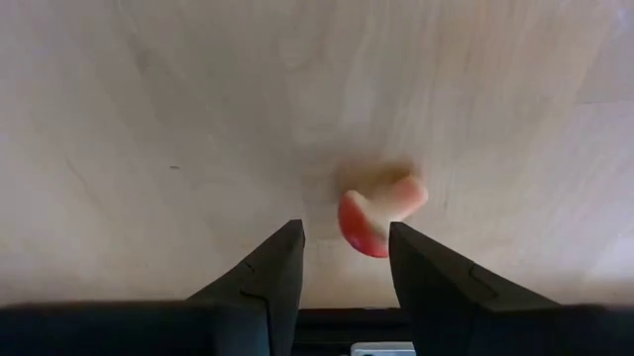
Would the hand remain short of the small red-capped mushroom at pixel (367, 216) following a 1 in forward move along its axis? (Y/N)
N

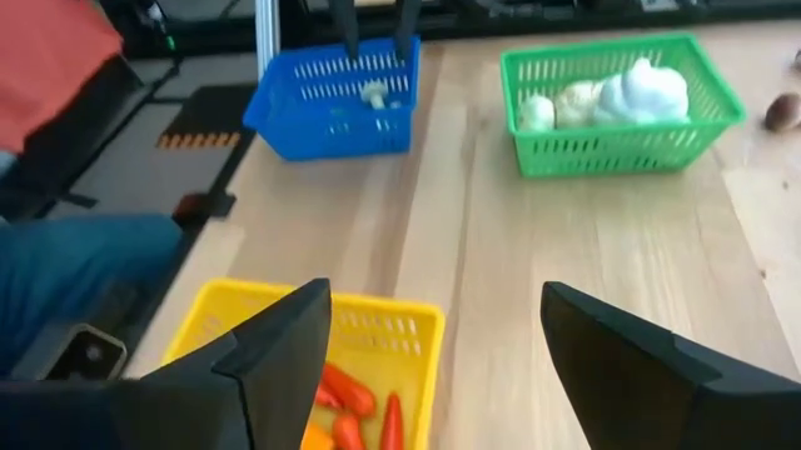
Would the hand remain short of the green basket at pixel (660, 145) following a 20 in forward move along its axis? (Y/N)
N

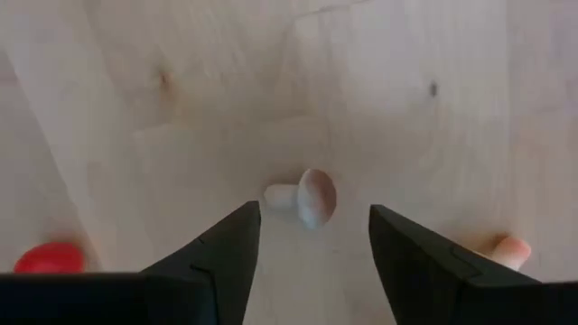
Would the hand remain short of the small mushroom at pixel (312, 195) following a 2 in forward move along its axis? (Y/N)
N

